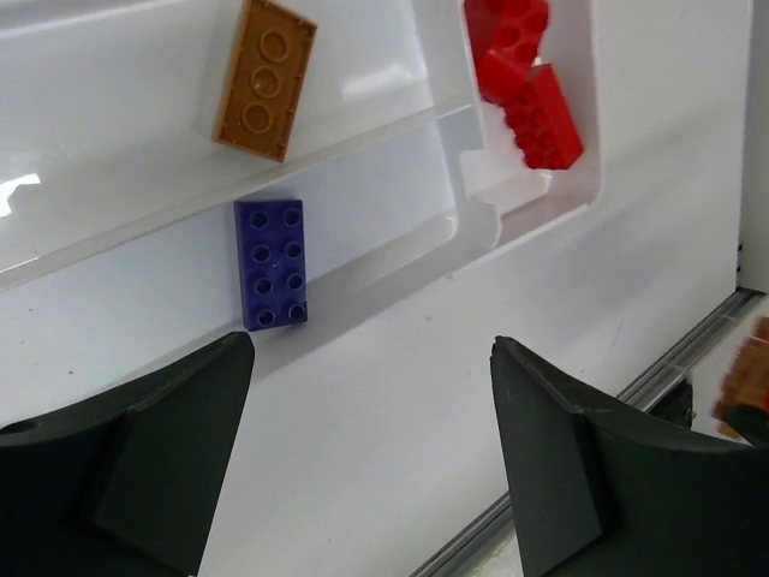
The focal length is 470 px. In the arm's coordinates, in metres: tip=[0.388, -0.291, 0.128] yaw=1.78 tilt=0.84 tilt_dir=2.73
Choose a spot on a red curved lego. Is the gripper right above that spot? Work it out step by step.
Red curved lego: pixel (537, 113)
Where the gripper would land: (264, 288)
Offset right in the picture ≈ 0.167 m
Offset up in the picture ≈ 0.091 m
Picture right, in the arm's axes = (cos(yaw), sin(yaw)) = (cos(1.78), sin(1.78)) = (-0.208, 0.978)
Picture up, in the arm's axes = (-sin(yaw), cos(yaw)) = (-0.978, -0.208)
Move = offset right * picture right + offset up * picture up = 0.167 * (-0.208, 0.978) + 0.091 * (-0.978, -0.208) = (-0.124, 0.144) m
Goal = tip + move = (0.388, -0.291) + (-0.124, 0.144) = (0.264, -0.147) m
Length of the move = sqrt((-0.124)^2 + 0.144^2) = 0.190 m
Lined up (within 0.02 m)? 0.190 >= 0.02, so no
